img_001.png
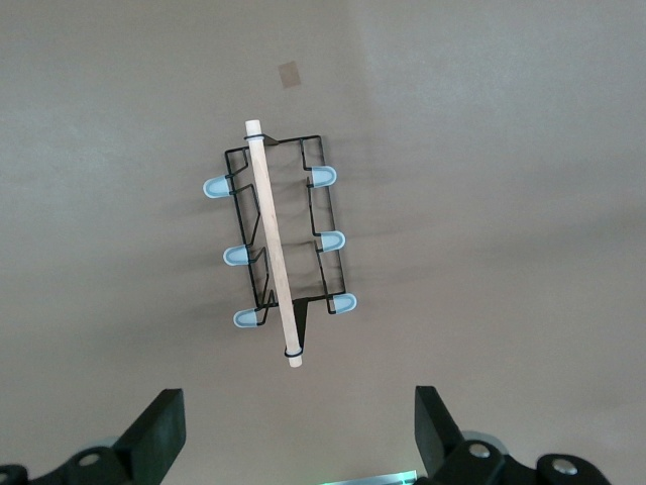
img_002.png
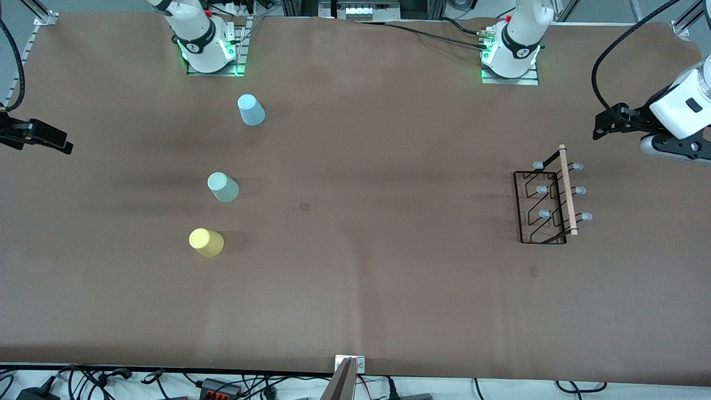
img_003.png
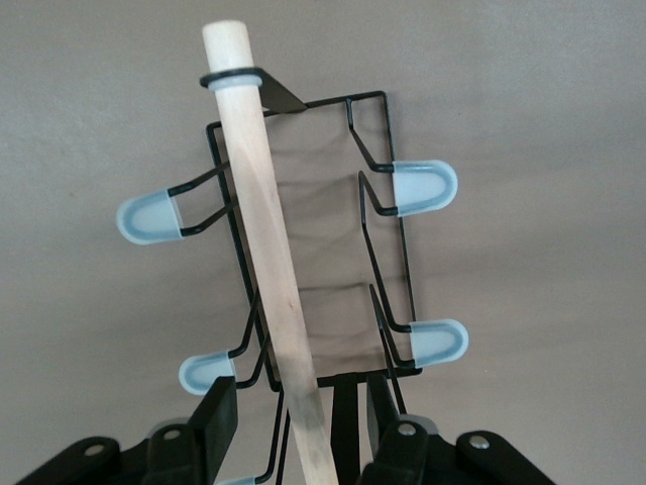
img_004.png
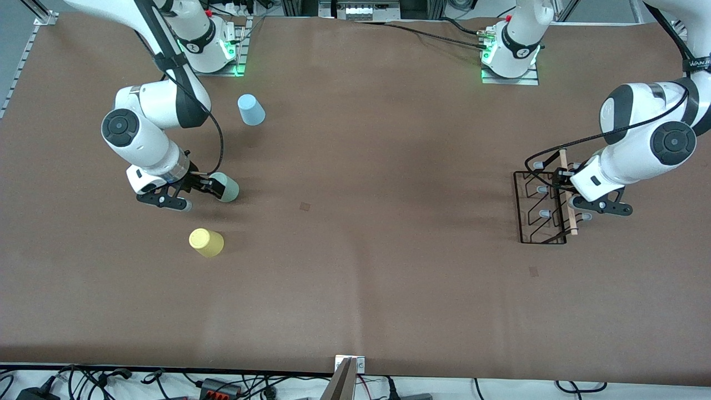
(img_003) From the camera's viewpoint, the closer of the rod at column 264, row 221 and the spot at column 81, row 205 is the rod at column 264, row 221.
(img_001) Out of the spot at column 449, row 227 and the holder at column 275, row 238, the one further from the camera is the spot at column 449, row 227.
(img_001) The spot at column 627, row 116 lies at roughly 53.2cm from the camera.
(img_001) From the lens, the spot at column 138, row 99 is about 51.4cm away.
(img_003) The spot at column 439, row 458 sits 10.8cm from the camera.
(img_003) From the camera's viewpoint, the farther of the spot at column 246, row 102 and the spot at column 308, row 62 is the spot at column 308, row 62.
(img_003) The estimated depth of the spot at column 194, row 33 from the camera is 27.4cm.
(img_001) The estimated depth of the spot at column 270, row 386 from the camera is 61.4cm.
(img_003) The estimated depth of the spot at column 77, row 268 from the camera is 33.0cm.
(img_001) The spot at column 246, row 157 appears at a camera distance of 53.5cm.
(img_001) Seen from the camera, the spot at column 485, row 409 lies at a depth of 63.1cm.
